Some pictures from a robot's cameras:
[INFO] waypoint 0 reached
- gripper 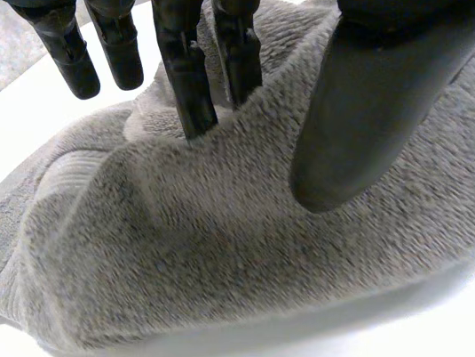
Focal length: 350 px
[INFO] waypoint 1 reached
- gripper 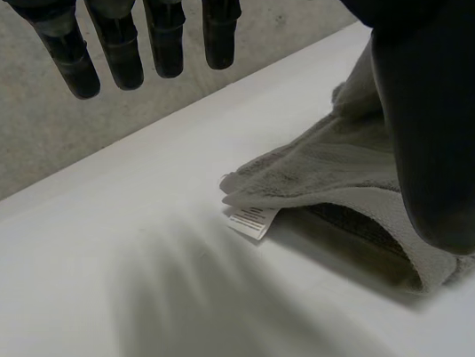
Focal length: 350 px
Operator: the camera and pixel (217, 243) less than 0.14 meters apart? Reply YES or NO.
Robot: NO
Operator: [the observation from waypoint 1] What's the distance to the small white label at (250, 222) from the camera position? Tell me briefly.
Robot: Close to 0.265 meters.
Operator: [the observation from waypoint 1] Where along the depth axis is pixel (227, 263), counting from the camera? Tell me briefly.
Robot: Approximately 0.241 meters.
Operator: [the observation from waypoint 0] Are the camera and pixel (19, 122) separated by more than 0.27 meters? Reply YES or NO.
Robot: YES
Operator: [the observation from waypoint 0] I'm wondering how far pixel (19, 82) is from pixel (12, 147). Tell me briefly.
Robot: Straight line: 0.318 meters.
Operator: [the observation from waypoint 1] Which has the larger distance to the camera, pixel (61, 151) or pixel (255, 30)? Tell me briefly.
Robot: I think pixel (255, 30).
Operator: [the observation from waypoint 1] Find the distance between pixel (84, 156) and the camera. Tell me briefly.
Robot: I'd estimate 0.633 meters.
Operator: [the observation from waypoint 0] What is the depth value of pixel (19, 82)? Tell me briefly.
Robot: Looks like 0.677 meters.
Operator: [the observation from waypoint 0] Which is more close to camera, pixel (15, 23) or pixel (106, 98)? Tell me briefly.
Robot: Going with pixel (106, 98).
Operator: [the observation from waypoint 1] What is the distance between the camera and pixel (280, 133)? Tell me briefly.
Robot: Roughly 0.409 meters from the viewpoint.
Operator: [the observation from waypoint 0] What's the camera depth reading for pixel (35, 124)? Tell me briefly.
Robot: The camera is 0.470 meters from pixel (35, 124).
